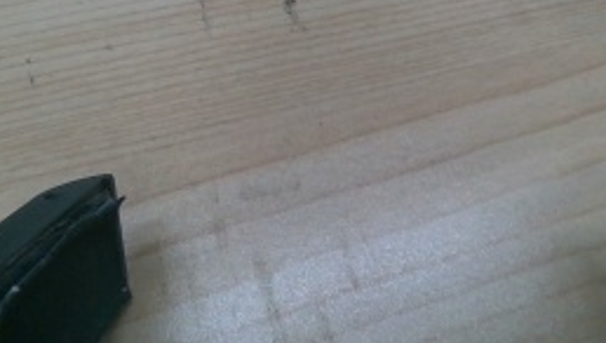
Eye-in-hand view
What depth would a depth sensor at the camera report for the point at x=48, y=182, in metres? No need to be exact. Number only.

0.11

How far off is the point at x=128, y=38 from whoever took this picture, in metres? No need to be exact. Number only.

0.13

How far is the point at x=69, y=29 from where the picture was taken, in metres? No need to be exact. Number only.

0.13

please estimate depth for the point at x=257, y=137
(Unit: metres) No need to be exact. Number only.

0.11

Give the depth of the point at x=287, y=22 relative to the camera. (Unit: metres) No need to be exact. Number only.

0.13

